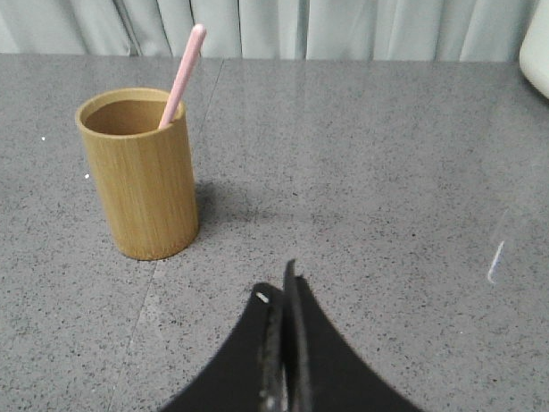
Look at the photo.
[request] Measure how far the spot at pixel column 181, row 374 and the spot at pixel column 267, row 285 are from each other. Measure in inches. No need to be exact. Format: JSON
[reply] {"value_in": 9}
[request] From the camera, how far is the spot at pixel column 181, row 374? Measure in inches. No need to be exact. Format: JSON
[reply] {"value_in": 13}
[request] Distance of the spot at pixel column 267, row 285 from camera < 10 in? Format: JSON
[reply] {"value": true}
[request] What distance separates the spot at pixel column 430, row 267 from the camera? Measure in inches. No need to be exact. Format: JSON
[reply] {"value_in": 15}
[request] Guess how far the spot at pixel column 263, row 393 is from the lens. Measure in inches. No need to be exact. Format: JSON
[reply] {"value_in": 3}
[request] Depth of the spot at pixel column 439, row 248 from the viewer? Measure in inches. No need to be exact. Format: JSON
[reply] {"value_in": 16}
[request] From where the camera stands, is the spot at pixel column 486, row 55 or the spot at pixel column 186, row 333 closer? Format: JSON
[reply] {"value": "spot at pixel column 186, row 333"}
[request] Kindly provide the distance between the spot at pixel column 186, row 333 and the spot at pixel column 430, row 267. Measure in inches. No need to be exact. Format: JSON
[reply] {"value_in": 9}
